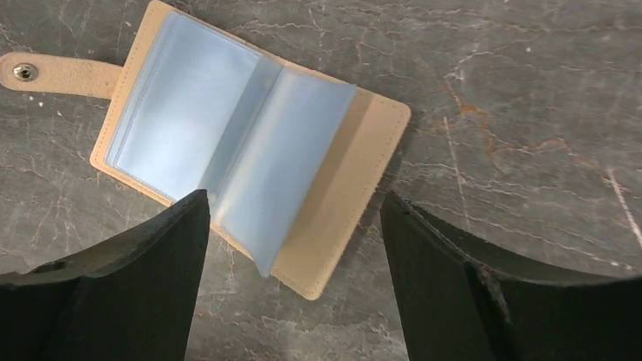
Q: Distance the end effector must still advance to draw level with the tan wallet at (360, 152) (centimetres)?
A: Close to 3.3 centimetres.
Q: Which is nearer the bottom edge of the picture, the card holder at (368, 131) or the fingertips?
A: The fingertips are nearer the bottom of the picture than the card holder at (368, 131).
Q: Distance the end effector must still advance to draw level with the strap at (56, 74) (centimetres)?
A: Close to 7.0 centimetres.
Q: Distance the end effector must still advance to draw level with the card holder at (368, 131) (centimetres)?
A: Close to 4.1 centimetres.
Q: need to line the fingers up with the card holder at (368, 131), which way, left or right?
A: It's right for the card holder at (368, 131).
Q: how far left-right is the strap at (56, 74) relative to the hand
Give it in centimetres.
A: 12.2 centimetres to the left, more or less.
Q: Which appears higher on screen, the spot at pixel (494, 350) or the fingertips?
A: In the photo, the fingertips appear higher than the spot at pixel (494, 350).
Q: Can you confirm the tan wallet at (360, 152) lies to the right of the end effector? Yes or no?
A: yes
